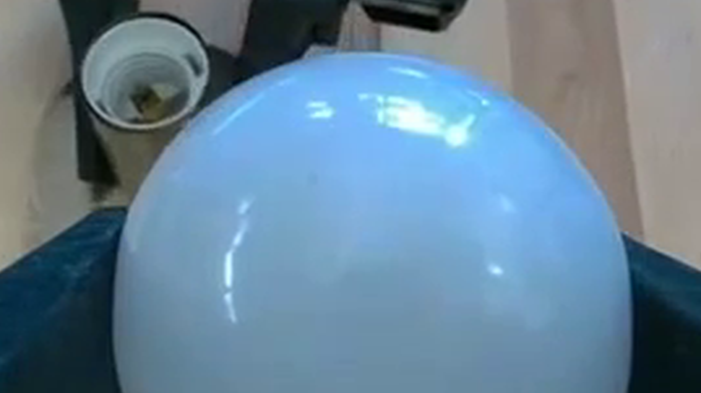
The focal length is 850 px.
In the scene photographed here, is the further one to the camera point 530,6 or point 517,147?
point 530,6

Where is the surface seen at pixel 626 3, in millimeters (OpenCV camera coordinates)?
(114, -81, 362)

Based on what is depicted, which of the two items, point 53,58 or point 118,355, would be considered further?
point 53,58

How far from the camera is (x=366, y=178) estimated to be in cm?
8.3

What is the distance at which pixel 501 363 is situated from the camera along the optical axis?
0.08 m

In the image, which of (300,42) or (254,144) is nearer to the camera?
(254,144)

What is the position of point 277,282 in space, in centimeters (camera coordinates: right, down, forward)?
(-0.7, 0.8, 8.1)

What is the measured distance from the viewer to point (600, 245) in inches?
3.48

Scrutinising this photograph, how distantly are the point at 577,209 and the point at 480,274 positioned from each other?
14 mm

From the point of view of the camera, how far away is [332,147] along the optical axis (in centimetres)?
8.4

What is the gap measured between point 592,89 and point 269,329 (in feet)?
0.94

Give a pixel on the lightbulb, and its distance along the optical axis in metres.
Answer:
(366,311), 0.081 metres

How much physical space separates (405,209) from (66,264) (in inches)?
1.38

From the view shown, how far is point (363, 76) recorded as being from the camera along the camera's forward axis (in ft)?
0.30

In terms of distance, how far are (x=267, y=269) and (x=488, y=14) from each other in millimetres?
293

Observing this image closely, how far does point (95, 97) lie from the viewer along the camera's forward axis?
243 millimetres

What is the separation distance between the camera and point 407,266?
0.266 ft

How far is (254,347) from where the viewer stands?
8.1 centimetres
